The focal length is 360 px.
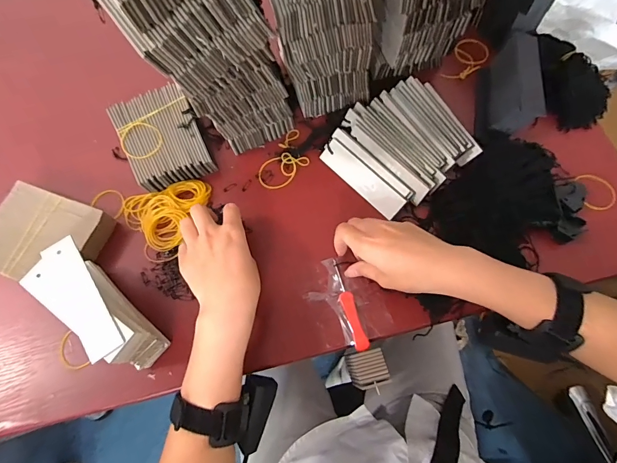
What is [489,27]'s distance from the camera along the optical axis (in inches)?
20.54

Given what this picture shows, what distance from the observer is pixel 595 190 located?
1.418 ft

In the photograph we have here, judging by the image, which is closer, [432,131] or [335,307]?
[335,307]

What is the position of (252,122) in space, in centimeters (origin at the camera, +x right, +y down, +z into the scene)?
(-7.0, -13.5, 44.2)

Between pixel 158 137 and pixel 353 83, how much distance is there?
258mm

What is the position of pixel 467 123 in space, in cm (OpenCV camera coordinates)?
(21.7, -14.6, 48.4)

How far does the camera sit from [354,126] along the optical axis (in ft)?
1.499

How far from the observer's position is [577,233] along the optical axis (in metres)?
0.416

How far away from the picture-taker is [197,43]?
0.283m

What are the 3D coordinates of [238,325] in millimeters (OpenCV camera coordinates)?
(-65, 88, 332)

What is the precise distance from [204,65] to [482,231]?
1.122 feet

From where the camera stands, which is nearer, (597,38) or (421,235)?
(421,235)

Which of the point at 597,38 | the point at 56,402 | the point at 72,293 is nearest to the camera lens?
the point at 72,293

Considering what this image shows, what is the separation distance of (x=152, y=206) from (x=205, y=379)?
228 mm

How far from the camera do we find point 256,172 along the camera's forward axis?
1.537 ft

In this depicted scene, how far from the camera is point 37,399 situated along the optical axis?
1.233ft

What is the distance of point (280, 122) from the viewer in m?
0.461

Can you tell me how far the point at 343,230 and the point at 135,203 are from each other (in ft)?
0.888

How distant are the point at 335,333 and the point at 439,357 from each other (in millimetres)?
312

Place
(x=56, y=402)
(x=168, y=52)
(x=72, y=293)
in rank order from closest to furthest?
(x=168, y=52)
(x=72, y=293)
(x=56, y=402)

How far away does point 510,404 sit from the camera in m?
0.962

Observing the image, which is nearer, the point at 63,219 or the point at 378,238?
the point at 378,238

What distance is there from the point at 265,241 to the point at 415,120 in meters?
0.248
